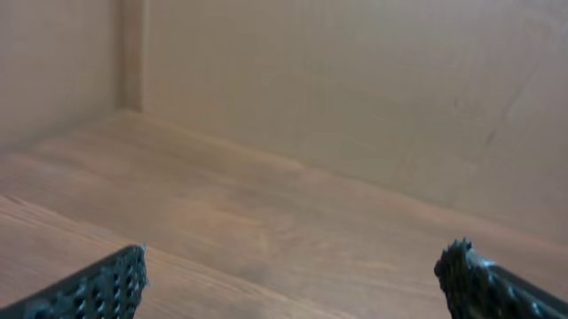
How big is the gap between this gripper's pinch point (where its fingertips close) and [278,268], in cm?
35.4

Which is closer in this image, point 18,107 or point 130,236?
point 130,236

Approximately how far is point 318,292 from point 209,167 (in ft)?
1.103

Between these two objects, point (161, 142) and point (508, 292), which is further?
point (161, 142)

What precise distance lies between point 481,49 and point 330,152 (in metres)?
0.366

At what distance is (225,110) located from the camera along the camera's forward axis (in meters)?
0.711

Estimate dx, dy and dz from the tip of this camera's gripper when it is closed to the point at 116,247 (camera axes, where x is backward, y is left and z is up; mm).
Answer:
(-301, 232, -88)

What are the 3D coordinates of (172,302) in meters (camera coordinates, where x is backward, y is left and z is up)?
(-0.348, 0.137, -0.174)

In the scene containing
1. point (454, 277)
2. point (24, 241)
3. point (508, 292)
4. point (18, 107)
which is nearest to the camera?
point (508, 292)

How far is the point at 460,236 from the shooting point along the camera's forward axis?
0.602 m

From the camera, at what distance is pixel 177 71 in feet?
2.287

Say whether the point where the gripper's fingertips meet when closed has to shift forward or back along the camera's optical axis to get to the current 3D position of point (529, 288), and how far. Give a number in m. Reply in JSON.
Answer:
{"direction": "back", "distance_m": 0.030}

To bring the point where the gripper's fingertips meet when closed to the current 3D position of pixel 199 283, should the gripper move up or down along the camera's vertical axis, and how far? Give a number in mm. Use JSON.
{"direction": "down", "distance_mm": 129}

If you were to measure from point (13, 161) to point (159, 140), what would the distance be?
0.818 feet

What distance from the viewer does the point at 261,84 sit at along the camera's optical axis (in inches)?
26.28

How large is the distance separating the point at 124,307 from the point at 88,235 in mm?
398

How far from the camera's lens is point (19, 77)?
1.652ft

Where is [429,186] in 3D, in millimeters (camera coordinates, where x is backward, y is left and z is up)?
(-686, -347, -63)

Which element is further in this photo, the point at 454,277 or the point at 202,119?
the point at 202,119

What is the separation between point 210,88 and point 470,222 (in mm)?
686

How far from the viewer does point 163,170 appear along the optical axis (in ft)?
1.854

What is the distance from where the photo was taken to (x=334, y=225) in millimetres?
540

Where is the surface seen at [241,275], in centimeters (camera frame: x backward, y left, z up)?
(-40.3, 6.0, -16.1)

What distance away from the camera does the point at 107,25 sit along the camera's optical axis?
0.663 m

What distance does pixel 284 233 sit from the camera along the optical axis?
492mm

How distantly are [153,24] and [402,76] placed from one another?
0.570m

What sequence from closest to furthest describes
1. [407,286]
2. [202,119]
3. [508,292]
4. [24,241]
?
1. [508,292]
2. [24,241]
3. [407,286]
4. [202,119]
